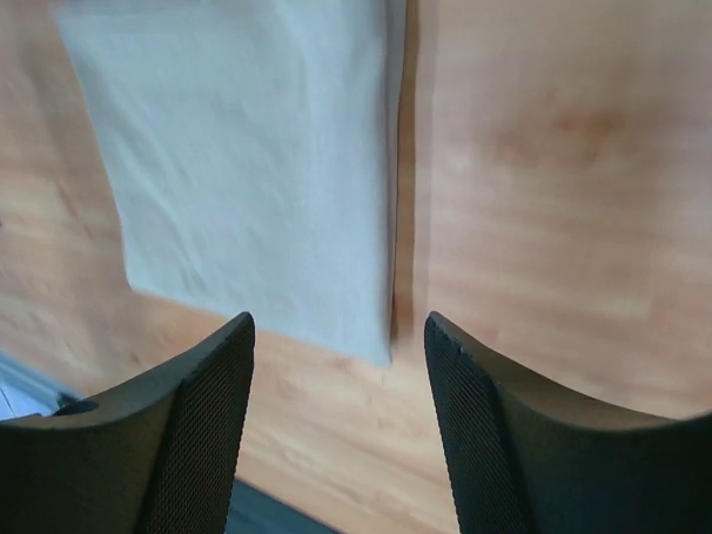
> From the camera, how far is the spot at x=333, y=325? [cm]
28.2
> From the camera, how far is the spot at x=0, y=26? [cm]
32.6
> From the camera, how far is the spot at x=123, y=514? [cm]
6.4
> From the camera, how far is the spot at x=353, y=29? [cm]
20.7
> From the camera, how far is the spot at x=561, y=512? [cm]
6.4
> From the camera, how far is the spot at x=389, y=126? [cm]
21.9
